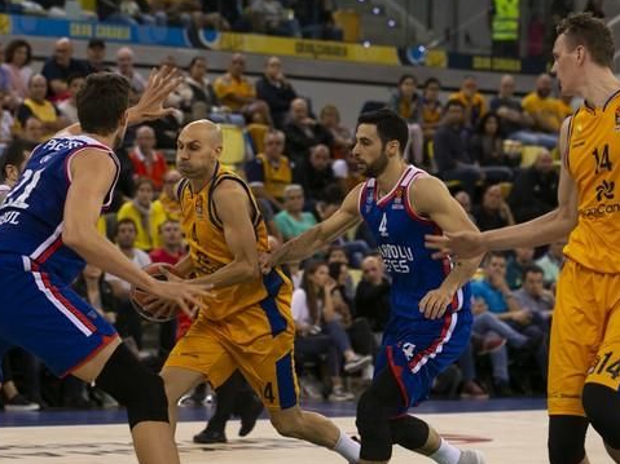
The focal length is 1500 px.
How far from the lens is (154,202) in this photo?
15.8 m

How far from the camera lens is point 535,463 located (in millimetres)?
10002

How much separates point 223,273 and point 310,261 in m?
8.45

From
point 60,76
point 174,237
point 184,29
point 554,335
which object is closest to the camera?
point 554,335

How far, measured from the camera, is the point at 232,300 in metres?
7.84

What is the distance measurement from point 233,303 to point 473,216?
11.3m

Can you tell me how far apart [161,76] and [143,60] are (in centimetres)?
1384

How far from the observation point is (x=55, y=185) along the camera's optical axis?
6.04 metres

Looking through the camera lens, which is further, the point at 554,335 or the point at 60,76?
the point at 60,76

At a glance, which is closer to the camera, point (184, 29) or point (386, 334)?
point (386, 334)

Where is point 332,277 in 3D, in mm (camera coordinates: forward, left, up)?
(16088, -235, -485)

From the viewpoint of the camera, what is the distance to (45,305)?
231 inches

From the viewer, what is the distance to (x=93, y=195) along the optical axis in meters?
5.82

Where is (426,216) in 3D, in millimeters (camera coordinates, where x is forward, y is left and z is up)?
(7327, -566, 75)

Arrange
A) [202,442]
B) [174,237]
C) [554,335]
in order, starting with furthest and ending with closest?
1. [174,237]
2. [202,442]
3. [554,335]

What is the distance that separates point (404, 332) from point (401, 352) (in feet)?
0.43

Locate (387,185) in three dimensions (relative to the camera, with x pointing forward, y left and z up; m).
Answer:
(7.46, -0.38, 0.23)

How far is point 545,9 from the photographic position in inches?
958

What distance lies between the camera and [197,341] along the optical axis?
310 inches

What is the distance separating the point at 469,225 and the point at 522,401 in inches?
365

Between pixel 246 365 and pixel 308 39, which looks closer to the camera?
pixel 246 365

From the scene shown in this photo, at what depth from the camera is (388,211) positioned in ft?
24.2

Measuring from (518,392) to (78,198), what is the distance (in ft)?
40.4
